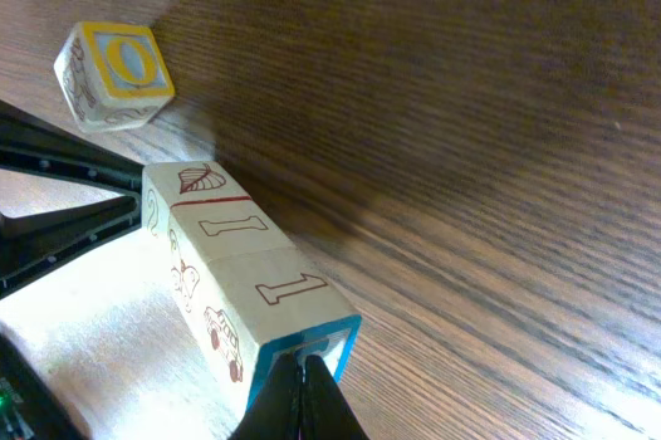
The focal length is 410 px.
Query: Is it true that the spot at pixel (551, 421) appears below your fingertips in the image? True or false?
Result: true
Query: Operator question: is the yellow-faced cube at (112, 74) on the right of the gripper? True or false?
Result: false
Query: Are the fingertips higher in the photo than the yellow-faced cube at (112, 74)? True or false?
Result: false
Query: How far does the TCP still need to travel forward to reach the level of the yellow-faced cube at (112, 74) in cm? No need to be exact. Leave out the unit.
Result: 9
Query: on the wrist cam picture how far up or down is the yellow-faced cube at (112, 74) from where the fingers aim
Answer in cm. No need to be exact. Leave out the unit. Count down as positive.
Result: -6
